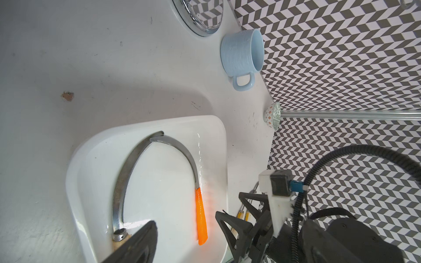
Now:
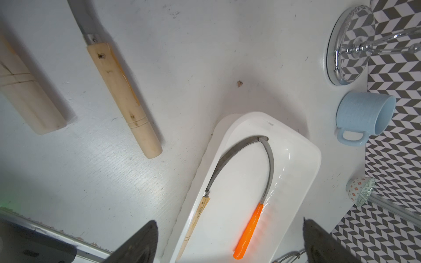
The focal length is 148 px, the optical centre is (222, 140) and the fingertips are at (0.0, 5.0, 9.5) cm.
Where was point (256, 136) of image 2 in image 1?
[145, 139]
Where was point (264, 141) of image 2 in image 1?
[159, 137]
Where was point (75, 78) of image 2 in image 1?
out of view
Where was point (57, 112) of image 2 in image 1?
out of view
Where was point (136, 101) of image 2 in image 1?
out of view
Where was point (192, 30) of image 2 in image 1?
out of view
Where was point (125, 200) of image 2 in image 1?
out of view
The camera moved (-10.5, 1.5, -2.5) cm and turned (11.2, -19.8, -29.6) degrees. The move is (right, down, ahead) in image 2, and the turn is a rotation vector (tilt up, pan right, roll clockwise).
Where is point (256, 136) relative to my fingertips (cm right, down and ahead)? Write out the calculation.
Match in image 1: (145, 139)
Lens distortion: small
Corrected for the turn = (145, 139) rotated by (-11.2, 19.8, 29.6) degrees = (203, 144)
Parallax in x = 203 − 256 = -53 px
Pixels from centre = 203 − 222 = -19 px
Depth = (focal length × move right − pixels from centre × move ahead) / parallax = (148 × (-10.5) − (-19) × (-2.5)) / (-53) = (-1554 − 47.5) / (-53) = -1601.5 / (-53) = 30.2 cm
Right of the camera = (x − centre x) × depth / focal length = (256 − 222) × 30.2 / 148 = 6.9 cm
Down from the camera = (y − centre y) × depth / focal length = (136 − 140) × 30.2 / 148 = -0.8 cm
From the fingertips = (right, down, depth) − fingertips = (6.9, -0.8, 30.2) − (0.0, 5.0, 9.5) = (6.9, -5.8, 20.7) cm
If I closed now, would that point be between the fingertips? no
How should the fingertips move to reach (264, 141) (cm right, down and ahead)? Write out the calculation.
Match in image 1: (159, 137)
Lens distortion: small
Corrected for the turn = (159, 137) rotated by (-11.2, 19.8, 29.6) degrees = (213, 148)
Parallax in x = 213 − 264 = -51 px
Pixels from centre = 213 − 222 = -9 px
Depth = (focal length × move right − pixels from centre × move ahead) / parallax = (148 × (-10.5) − (-9) × (-2.5)) / (-51) = (-1554 − 22.5) / (-51) = -1576.5 / (-51) = 30.9 cm
Right of the camera = (x − centre x) × depth / focal length = (264 − 222) × 30.9 / 148 = 8.8 cm
Down from the camera = (y − centre y) × depth / focal length = (141 − 140) × 30.9 / 148 = 0.2 cm
From the fingertips = (right, down, depth) − fingertips = (8.8, 0.2, 30.9) − (0.0, 5.0, 9.5) = (8.8, -4.8, 21.4) cm
If I closed now, would that point be between the fingertips? no
